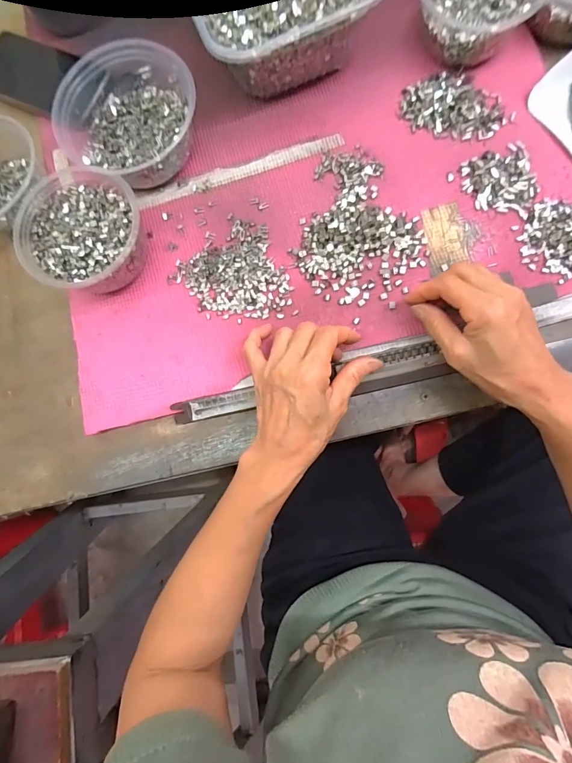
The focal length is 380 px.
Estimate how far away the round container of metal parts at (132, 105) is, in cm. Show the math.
Endpoints: (134, 39), (134, 189)
Real size ≈ 15.2 cm
Size in pixels = 189 − 39 = 150 px
Distance from the camera = focal length × real size ÷ size in pixels = 380 × 15.2 ÷ 150 = 38.5 cm
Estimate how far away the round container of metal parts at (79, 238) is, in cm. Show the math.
Endpoints: (12, 231), (144, 231)
Real size ≈ 12.8 cm
Size in pixels = 144 − 12 = 132 px
Distance from the camera = focal length × real size ÷ size in pixels = 380 × 12.8 ÷ 132 = 36.8 cm
